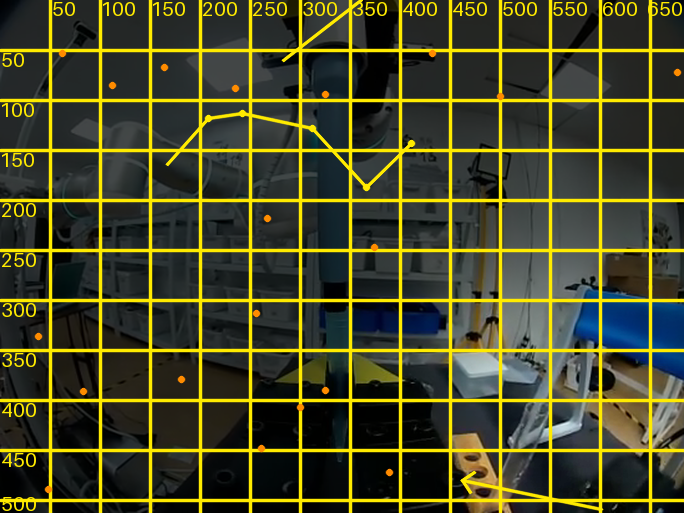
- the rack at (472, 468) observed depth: 0.18 meters
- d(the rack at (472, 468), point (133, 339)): 3.45 meters
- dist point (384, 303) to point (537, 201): 1.94 meters
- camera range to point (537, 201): 2.13 meters
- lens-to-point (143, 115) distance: 2.14 meters
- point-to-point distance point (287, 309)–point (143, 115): 2.89 meters
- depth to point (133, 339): 2.29 meters
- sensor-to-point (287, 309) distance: 1.91 meters
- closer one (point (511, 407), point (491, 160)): point (511, 407)
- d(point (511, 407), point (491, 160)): 1.58 meters
